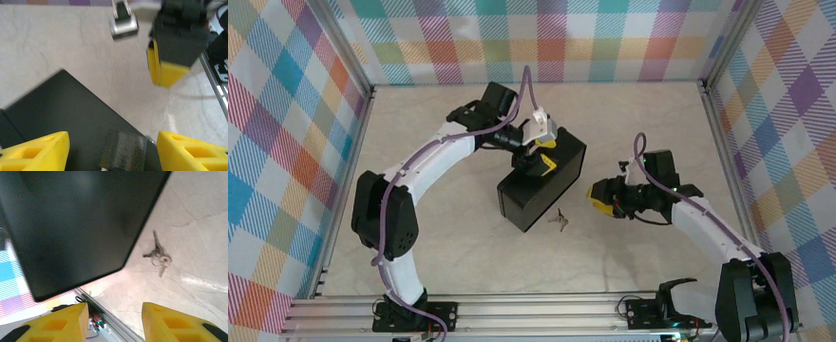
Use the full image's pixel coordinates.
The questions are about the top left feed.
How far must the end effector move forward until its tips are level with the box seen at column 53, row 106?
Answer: around 42 millimetres
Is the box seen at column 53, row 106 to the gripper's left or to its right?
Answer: left
